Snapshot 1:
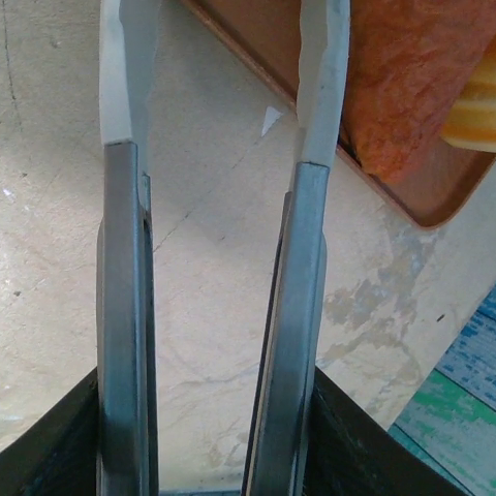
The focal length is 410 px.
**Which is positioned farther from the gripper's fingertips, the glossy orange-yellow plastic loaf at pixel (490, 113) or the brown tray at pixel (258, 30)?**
the glossy orange-yellow plastic loaf

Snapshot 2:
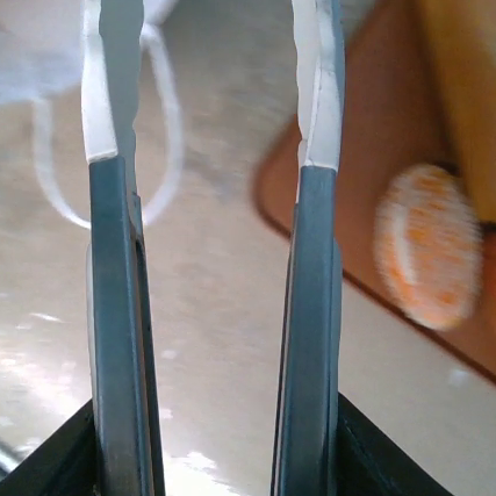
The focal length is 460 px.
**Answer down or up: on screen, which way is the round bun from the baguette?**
down

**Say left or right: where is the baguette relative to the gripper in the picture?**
right

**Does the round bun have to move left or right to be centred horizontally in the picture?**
left

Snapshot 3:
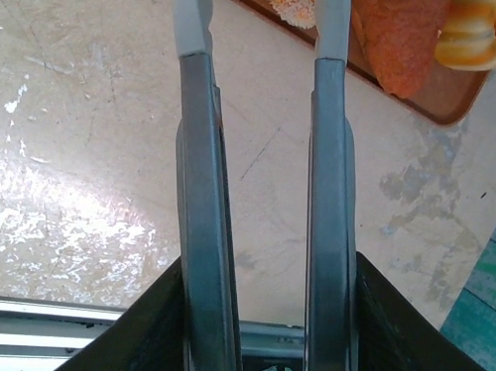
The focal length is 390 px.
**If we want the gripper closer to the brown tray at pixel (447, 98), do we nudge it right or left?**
right

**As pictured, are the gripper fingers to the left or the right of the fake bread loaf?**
left

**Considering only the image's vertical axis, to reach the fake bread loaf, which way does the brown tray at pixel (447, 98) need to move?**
up

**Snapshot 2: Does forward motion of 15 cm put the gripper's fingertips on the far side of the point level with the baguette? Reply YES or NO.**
NO

